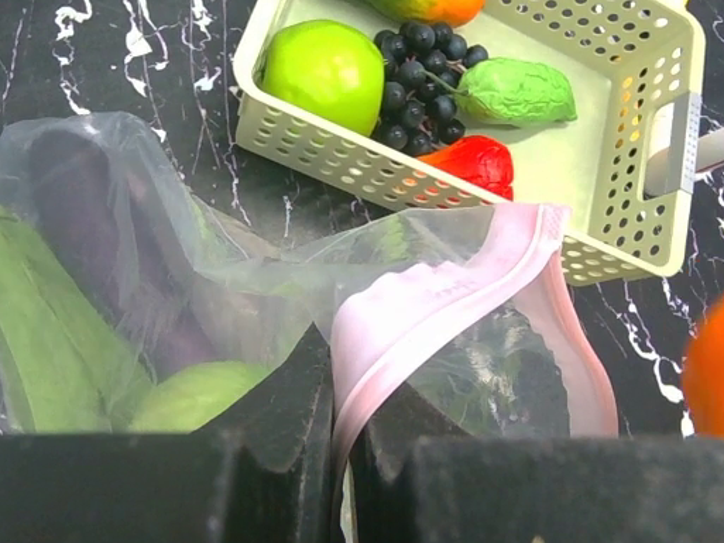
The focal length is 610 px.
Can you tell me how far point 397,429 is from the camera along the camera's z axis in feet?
0.264

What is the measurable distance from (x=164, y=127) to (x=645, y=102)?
1.144ft

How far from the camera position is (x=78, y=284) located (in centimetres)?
34.2

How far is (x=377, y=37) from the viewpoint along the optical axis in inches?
16.29

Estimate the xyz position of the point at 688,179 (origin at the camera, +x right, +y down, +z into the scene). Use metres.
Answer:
(0.212, -0.060, 0.397)

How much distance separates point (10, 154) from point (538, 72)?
0.333 m

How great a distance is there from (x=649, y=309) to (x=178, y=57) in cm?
39.0

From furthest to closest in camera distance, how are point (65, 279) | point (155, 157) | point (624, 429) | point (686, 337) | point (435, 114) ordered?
point (686, 337) → point (624, 429) → point (435, 114) → point (155, 157) → point (65, 279)

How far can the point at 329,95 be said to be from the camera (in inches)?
13.17

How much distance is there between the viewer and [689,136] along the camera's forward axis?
40.8 centimetres

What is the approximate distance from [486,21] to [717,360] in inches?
15.53

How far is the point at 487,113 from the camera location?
1.289 ft

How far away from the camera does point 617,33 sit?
0.464 meters

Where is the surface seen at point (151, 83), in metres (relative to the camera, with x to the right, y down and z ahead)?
(-0.132, -0.118, 0.377)

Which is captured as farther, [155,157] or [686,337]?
[686,337]

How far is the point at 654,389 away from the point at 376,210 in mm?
250

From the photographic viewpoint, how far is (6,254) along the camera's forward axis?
329 mm

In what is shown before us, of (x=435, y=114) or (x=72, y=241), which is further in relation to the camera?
(x=435, y=114)

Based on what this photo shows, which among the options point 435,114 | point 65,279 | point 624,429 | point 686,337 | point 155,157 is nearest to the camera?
point 65,279

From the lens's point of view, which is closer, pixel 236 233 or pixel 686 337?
pixel 236 233

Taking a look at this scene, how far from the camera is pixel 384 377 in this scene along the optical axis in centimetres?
9.5

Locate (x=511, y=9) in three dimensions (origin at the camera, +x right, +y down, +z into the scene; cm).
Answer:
(11.6, -20.3, 46.7)

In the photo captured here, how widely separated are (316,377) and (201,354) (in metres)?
0.256
